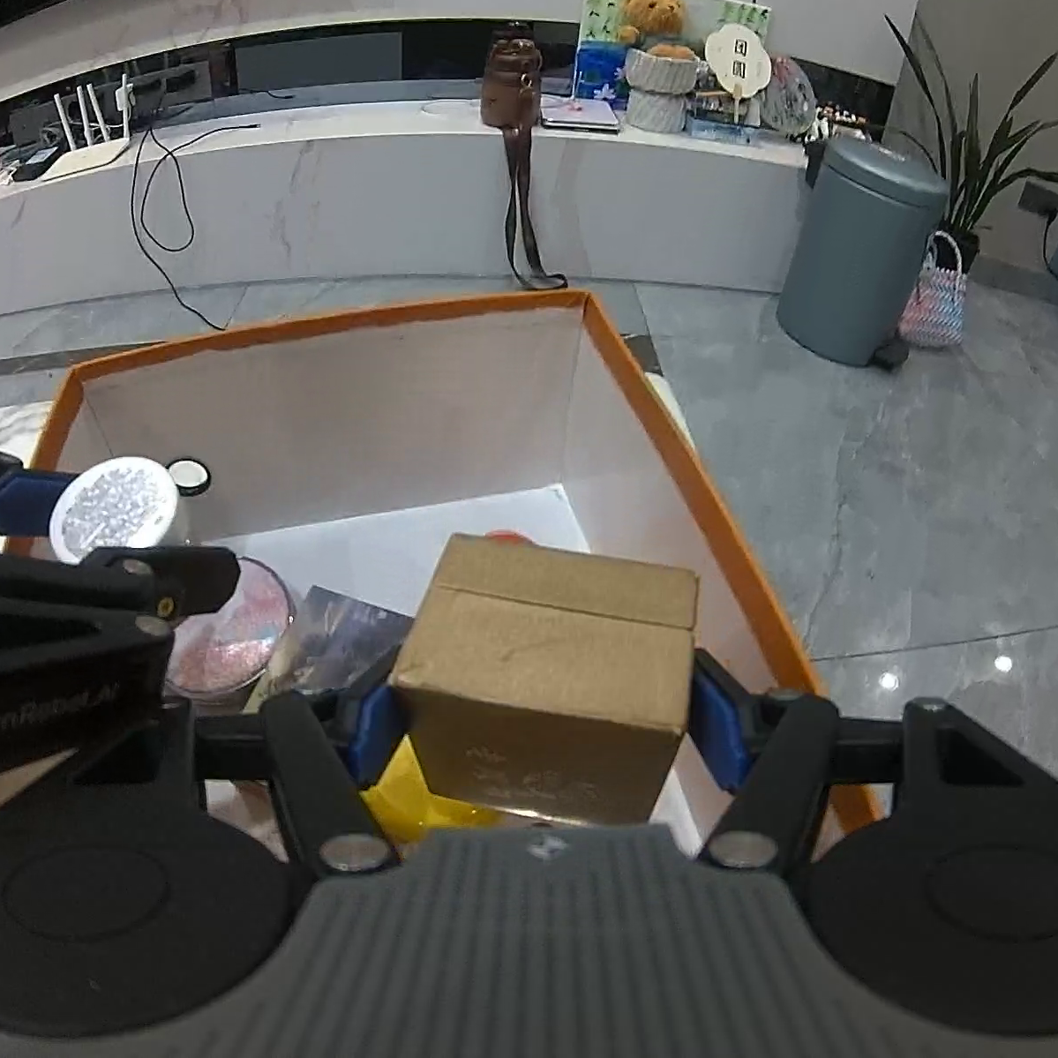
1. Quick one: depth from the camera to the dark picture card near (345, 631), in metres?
0.250
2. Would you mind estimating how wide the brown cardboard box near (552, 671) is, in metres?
0.052
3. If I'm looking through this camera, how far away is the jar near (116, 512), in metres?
0.151
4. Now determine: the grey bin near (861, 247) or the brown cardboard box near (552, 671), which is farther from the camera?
grey bin
